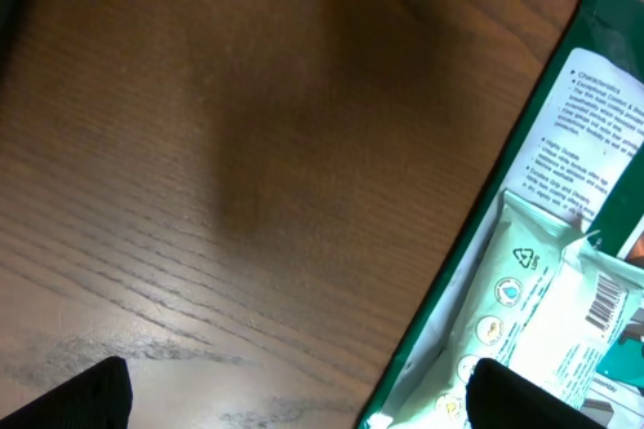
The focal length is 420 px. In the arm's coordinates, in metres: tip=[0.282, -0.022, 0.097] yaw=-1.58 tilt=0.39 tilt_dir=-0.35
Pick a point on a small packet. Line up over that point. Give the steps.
Small packet: pixel (555, 295)
Going straight down, the gripper lands at: (264, 281)
Gap right in the picture ≈ 0.128 m
Gap up in the picture ≈ -0.003 m
Picture right, in the arm's axes = (cos(yaw), sin(yaw)) = (cos(-1.58), sin(-1.58)) = (-0.009, -1.000)
Picture up, in the arm's axes = (-sin(yaw), cos(yaw)) = (1.000, -0.009)
Move = gap right × picture right + gap up × picture up = 0.128 × (-0.009, -1.000) + (-0.003) × (1.000, -0.009) = (-0.004, -0.128) m
Goal = tip + move = (0.282, -0.022) + (-0.004, -0.128) = (0.278, -0.150) m
Distance to move = √((-0.004)² + (-0.128)²) = 0.128 m
Already lined up (within 0.02 m)? 0.128 ≥ 0.02, so no
